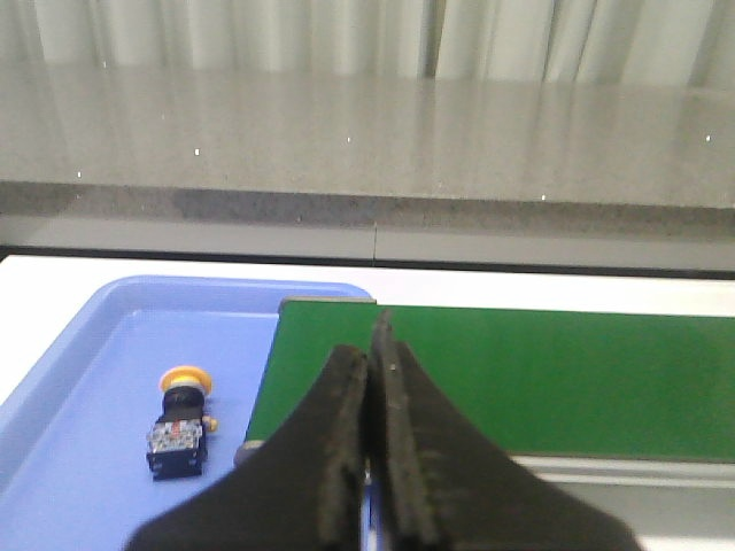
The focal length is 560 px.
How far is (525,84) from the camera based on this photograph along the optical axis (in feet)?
3.614

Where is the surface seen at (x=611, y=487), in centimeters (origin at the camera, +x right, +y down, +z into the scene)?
(14.6, 14.2, 34.1)

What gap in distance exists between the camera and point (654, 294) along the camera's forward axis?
0.606 m

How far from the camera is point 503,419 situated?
13.89 inches

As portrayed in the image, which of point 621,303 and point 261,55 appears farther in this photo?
point 261,55

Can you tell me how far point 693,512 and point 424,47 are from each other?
95.8cm

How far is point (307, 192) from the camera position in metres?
0.596

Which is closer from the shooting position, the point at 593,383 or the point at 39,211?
the point at 593,383

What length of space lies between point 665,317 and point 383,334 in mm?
407

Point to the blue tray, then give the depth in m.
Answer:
[70,459], 0.397 m

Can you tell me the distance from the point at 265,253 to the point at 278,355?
249mm

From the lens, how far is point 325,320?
17.33 inches

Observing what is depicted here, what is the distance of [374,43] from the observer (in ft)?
3.680

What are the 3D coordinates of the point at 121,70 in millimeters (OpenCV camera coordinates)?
(-479, -347, 1099)

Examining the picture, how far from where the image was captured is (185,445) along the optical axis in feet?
1.240

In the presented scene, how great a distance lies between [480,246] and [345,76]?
25.20 inches

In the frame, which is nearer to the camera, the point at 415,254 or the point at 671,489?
the point at 671,489

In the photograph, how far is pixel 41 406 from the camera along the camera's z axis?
0.418 meters
